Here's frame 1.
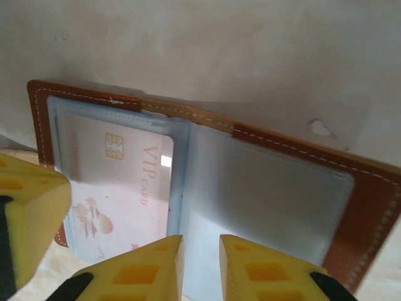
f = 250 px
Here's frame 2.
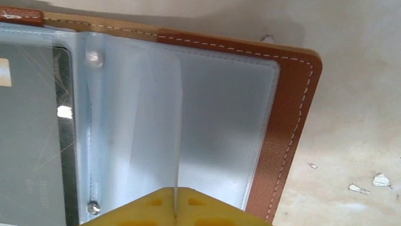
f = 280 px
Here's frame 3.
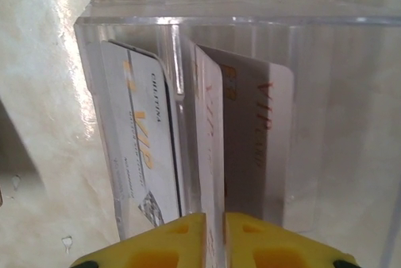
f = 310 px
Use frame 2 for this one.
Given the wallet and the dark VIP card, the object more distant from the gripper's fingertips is the dark VIP card.
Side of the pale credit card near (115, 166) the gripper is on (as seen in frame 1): right
